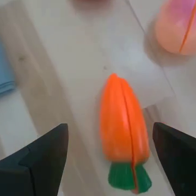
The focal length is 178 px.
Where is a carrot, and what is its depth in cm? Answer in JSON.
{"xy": [125, 133], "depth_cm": 12.9}
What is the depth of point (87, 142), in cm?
16.7
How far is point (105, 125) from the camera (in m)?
0.137
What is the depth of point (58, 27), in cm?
17.4
